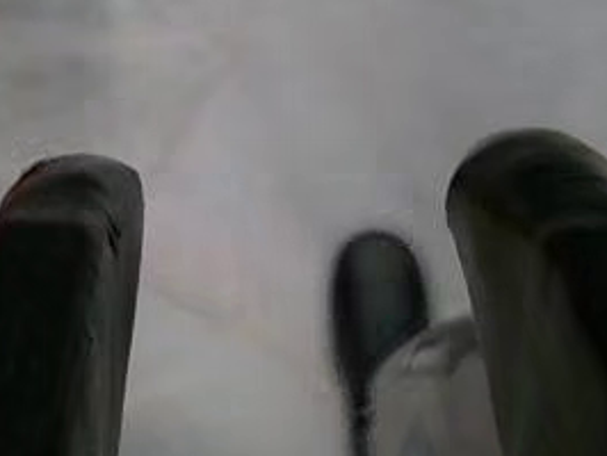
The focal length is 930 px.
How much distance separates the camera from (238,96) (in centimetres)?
64.8

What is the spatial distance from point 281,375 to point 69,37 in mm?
283

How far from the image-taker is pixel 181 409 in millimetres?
664

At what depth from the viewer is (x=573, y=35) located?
0.638 metres

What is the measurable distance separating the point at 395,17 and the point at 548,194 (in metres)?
0.572

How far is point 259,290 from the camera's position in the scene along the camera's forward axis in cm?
65.8

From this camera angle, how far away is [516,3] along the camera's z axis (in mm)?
637

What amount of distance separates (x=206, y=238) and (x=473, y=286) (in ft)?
1.836

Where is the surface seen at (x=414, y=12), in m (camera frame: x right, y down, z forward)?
(0.077, -0.150, 0.639)

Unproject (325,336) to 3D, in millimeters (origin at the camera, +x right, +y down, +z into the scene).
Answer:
(14, 75, 659)

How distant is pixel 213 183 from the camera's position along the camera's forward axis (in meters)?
0.653

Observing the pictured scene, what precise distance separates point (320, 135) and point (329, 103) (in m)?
0.023

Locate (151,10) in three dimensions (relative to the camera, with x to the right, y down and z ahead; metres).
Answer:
(-0.108, -0.155, 0.644)

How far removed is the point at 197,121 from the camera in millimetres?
650

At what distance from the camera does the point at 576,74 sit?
2.100 feet

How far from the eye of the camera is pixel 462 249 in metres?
0.106

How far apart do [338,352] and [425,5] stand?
24.6 cm
